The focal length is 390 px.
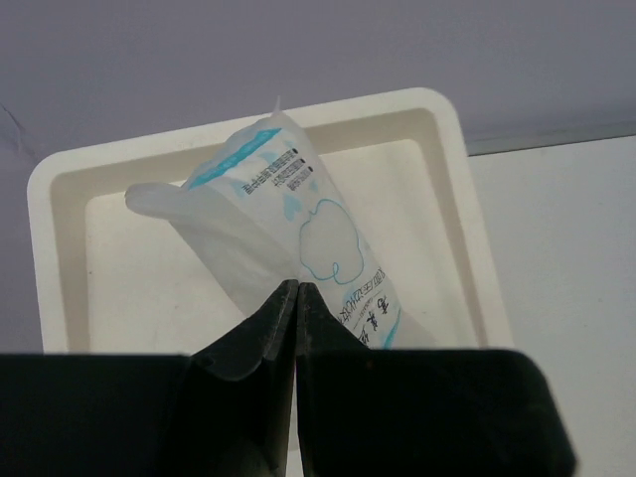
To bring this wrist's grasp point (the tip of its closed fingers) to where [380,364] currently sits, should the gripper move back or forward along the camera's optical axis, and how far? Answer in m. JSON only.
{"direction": "back", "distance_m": 0.116}

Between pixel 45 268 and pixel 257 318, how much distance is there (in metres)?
0.20

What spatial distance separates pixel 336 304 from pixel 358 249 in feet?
0.09

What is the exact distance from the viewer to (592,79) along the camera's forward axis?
0.44m

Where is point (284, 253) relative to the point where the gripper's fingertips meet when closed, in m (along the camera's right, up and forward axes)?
(-0.006, 0.013, 0.002)

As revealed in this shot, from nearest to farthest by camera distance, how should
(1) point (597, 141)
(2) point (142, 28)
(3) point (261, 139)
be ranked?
(3) point (261, 139)
(2) point (142, 28)
(1) point (597, 141)

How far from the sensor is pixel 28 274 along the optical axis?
1.352ft

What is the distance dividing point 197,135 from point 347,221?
13.7 centimetres

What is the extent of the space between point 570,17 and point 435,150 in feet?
0.77

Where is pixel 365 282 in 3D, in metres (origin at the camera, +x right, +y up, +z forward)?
(0.023, -0.017, 0.176)

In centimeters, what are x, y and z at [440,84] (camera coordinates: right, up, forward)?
(13.7, 17.4, 41.9)

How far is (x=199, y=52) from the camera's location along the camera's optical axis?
33.1 cm

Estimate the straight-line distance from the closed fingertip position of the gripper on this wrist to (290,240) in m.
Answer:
0.02

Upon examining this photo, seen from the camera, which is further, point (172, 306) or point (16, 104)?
point (16, 104)

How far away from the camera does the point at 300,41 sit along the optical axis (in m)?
0.34

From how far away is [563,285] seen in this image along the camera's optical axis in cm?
49.6

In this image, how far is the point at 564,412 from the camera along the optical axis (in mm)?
453

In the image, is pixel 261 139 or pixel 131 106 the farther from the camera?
pixel 131 106

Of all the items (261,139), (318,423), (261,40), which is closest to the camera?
(318,423)

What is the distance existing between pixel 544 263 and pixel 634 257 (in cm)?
11.9

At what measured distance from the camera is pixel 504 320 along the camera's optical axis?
0.772 ft

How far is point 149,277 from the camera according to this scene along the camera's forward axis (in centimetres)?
26.4

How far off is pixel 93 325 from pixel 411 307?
209 millimetres

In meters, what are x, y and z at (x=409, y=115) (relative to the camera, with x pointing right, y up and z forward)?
(0.062, 0.084, 0.251)

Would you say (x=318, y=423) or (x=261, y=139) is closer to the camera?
(x=318, y=423)

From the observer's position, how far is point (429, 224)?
25.8 centimetres

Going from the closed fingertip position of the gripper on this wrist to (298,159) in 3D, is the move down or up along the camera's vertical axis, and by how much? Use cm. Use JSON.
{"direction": "up", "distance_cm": 5.2}
